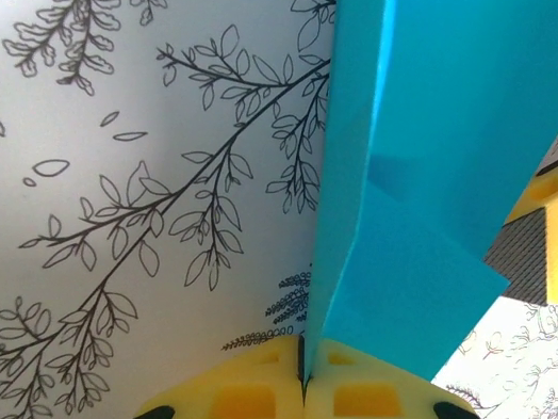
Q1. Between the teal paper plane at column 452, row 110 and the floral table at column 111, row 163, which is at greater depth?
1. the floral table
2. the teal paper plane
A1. 2.

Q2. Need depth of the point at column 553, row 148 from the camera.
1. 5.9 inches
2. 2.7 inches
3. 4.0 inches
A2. 1.

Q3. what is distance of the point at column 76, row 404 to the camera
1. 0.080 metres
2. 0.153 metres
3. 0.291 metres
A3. 1.

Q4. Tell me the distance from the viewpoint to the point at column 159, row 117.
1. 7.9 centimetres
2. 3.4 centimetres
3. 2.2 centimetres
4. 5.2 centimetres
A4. 1.

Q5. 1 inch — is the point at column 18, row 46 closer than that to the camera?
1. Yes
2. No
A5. 2.

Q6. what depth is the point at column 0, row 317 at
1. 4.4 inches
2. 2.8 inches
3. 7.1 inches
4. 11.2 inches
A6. 2.

